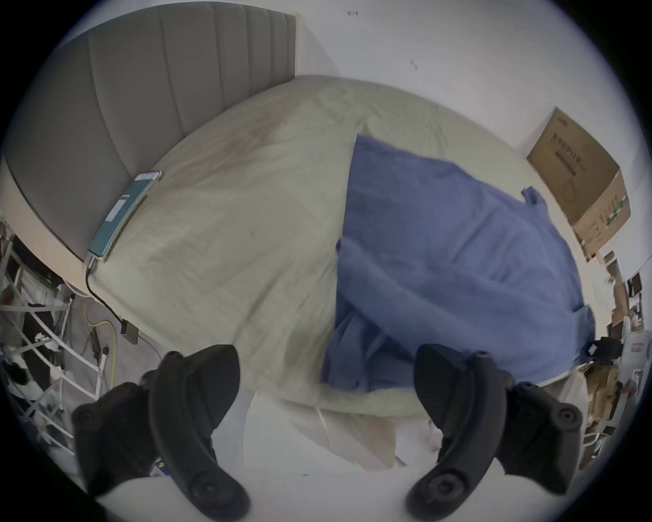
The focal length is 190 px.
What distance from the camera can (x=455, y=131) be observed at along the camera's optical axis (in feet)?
1.40

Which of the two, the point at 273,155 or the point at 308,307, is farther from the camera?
the point at 273,155

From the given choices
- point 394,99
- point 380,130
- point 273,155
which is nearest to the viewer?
point 273,155

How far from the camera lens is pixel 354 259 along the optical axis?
0.544 ft

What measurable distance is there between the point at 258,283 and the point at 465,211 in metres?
0.28

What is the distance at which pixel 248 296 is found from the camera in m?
0.14

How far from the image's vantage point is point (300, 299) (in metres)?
0.15

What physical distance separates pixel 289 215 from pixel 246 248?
5.4 cm

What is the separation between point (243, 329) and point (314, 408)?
7.9cm

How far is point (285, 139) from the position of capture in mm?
265

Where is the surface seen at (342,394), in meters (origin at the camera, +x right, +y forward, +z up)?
(0.012, 0.120, -0.097)

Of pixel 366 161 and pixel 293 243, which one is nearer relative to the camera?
pixel 293 243

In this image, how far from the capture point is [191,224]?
0.17m

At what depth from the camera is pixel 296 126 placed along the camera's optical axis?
0.963ft

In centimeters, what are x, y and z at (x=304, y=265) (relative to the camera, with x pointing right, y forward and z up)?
(-1.8, 16.2, -0.3)

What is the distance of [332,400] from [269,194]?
20.5cm

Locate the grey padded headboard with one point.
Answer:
(148, 80)

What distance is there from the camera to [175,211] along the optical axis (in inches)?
7.02
